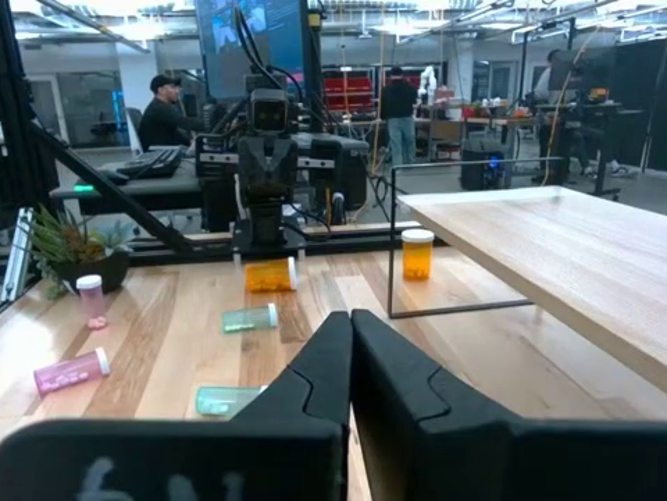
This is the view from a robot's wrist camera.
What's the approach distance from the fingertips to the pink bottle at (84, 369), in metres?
about 0.268 m
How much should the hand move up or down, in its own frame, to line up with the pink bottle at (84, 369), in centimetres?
down: 20.0 cm
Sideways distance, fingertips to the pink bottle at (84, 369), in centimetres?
left: 22.6 cm
